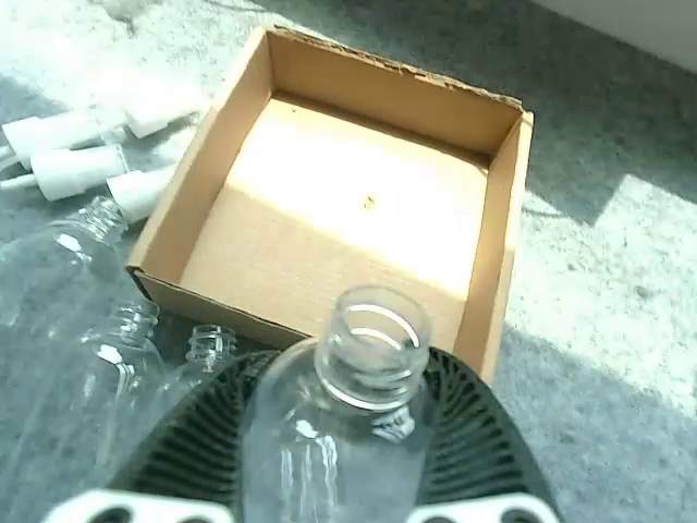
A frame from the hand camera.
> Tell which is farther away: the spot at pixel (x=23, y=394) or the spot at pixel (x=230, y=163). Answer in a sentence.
Between the spot at pixel (x=23, y=394) and the spot at pixel (x=230, y=163), the one lying at greater depth is the spot at pixel (x=230, y=163).
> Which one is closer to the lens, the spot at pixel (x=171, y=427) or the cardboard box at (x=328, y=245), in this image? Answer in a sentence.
When the spot at pixel (x=171, y=427) and the cardboard box at (x=328, y=245) are compared by distance to the camera, the closer is the spot at pixel (x=171, y=427).
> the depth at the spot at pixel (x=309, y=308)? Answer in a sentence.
The z-distance from the camera to the spot at pixel (x=309, y=308) is 0.240 meters.
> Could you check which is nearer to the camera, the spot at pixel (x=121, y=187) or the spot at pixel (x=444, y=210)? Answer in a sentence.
Of the spot at pixel (x=121, y=187) and the spot at pixel (x=444, y=210), the lower depth value goes to the spot at pixel (x=121, y=187).
